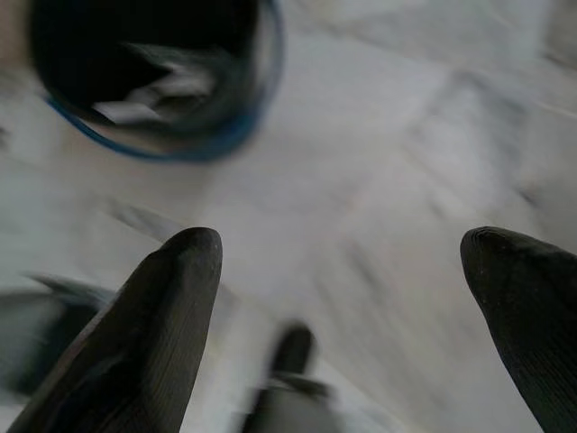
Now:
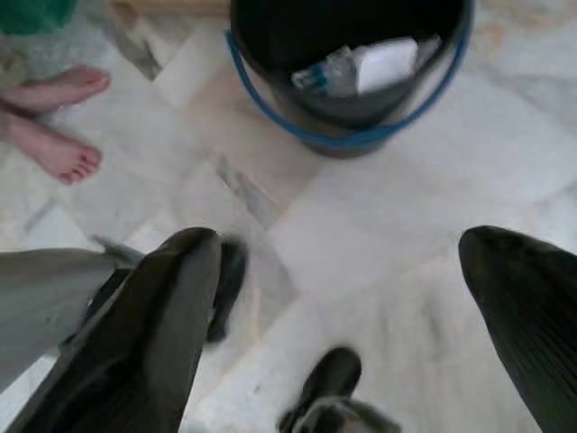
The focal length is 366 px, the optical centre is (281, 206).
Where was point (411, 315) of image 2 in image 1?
[344, 273]
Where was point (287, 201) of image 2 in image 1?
[191, 217]
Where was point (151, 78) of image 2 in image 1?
[4, 147]
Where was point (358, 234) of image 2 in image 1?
[269, 220]
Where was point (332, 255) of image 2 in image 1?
[253, 250]
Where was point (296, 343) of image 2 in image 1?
[252, 344]
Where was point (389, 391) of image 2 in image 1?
[352, 348]
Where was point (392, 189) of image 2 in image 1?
[284, 168]
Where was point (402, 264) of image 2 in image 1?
[318, 231]
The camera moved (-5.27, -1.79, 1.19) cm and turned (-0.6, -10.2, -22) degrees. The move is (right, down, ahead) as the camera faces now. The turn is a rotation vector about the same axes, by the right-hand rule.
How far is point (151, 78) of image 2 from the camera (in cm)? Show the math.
Match in image 1: (4, 147)
Lens distortion: small
Without the rotation = (4, 147) rotated by (0.6, 10.2, 22) degrees = (130, 71)
Shift in x = 130 − 151 = -21 px
Pixels from centre = 130 − 281 = -151 px
Depth = (focal length × move right − pixels from centre × move ahead) ÷ shift = (366 × (-5.27) − (-151) × 1.19) ÷ (-21) = (-1928.82 − (-179.69)) ÷ (-21) = -1749.13 ÷ (-21) = 83.3 cm
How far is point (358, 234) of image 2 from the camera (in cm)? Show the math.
Match in image 1: (269, 220)
Lens distortion: small
Without the rotation = (269, 220) rotated by (0.6, 10.2, 22) degrees = (329, 223)
Shift in x = 329 − 358 = -29 px
Pixels from centre = 329 − 281 = 48 px
Depth = (focal length × move right − pixels from centre × move ahead) ÷ shift = (366 × (-5.27) − 48 × 1.19) ÷ (-29) = (-1928.82 − 57.12) ÷ (-29) = -1985.94 ÷ (-29) = 68.5 cm
